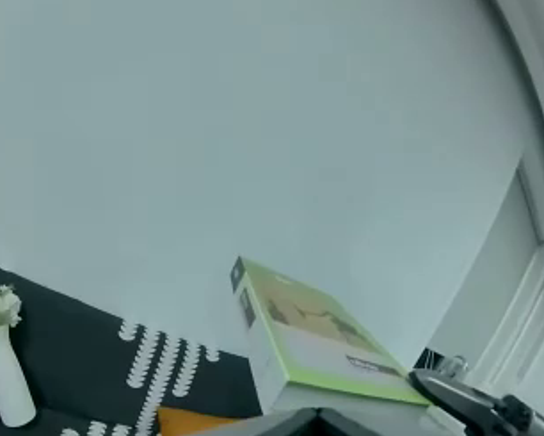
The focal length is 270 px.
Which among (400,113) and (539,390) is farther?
(539,390)

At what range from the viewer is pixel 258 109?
805mm

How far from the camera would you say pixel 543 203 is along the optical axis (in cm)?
173.9

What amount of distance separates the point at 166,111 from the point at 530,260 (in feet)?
11.23

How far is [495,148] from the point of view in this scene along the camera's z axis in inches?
49.30

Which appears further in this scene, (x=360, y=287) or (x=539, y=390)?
(x=539, y=390)

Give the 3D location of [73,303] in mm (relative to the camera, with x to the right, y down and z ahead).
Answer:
(-560, 207, 655)

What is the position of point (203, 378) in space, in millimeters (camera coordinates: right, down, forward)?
(-231, 487, 742)

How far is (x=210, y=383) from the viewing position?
0.75 metres

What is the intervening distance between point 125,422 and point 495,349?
3.18 m

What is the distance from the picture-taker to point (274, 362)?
157mm

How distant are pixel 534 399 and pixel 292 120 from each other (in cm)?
540.2

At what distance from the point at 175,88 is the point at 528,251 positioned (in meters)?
3.25

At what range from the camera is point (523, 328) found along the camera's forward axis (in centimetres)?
224.3

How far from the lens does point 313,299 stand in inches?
12.20

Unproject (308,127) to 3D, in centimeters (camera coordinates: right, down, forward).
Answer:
(11.1, -29.3, 86.4)

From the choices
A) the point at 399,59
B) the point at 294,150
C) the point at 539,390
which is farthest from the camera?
the point at 539,390

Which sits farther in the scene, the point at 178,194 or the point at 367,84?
the point at 367,84

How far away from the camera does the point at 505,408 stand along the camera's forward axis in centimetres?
14.7

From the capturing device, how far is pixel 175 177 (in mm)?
748

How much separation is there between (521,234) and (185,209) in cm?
280.9

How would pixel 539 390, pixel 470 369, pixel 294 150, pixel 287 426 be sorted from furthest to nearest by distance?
pixel 539 390
pixel 470 369
pixel 294 150
pixel 287 426

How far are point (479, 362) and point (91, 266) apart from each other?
3231mm
